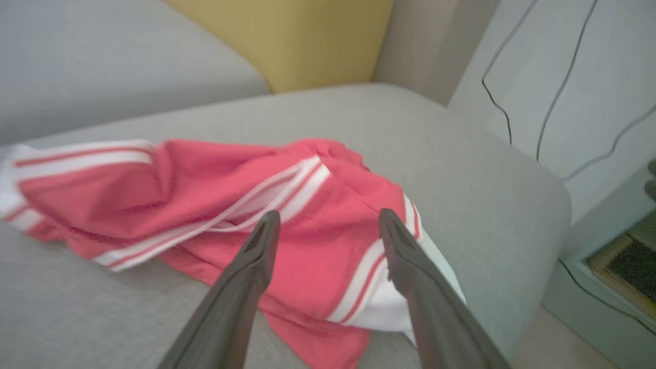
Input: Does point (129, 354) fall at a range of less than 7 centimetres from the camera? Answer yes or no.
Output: no
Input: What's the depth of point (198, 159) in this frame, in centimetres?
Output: ~20.7 centimetres
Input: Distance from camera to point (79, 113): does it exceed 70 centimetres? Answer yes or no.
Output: no
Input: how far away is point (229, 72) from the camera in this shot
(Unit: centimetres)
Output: ~61.8 centimetres
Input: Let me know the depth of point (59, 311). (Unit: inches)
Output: ~6.0 inches
